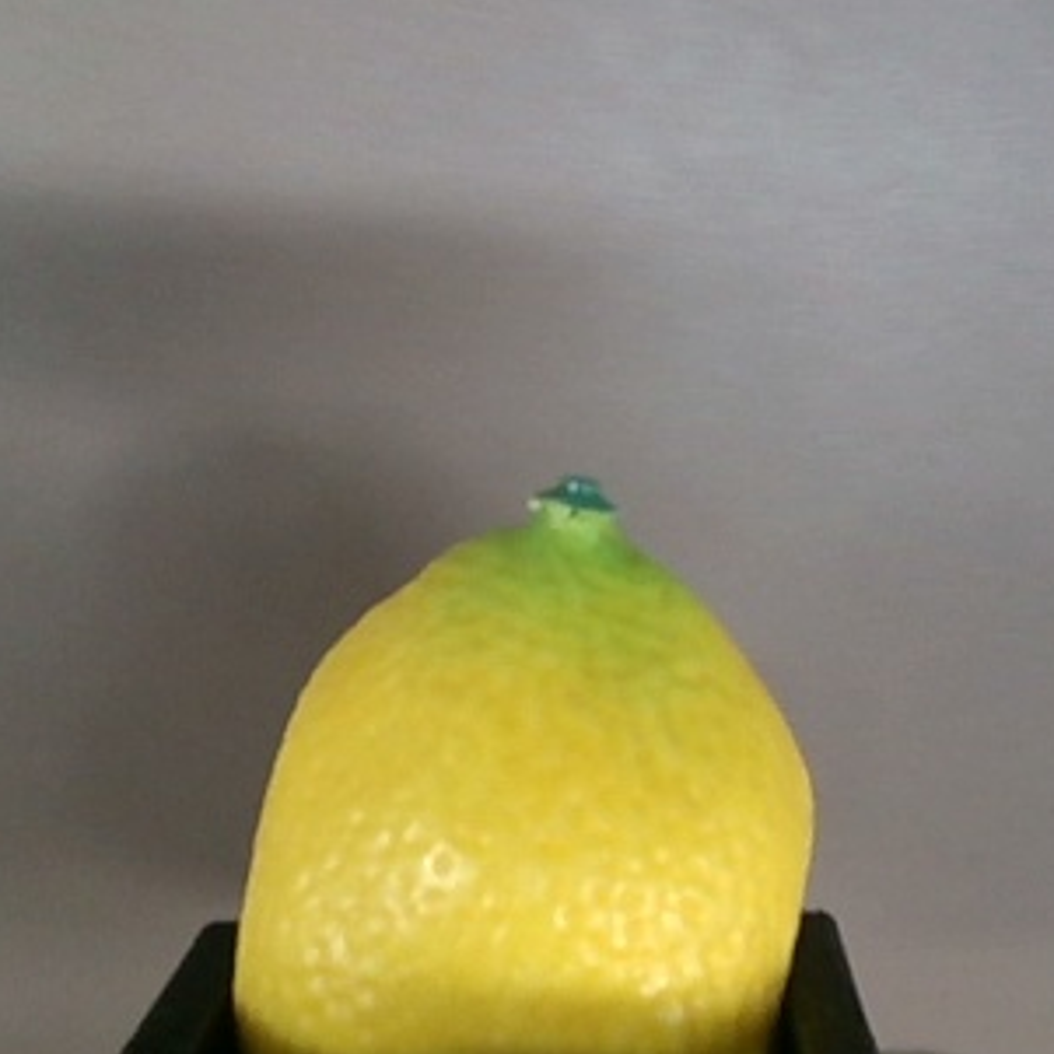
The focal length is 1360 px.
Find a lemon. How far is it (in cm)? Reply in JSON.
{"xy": [534, 859], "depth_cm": 11.9}
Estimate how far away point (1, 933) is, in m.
0.259
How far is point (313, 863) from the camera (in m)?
0.126
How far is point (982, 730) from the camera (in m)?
0.262
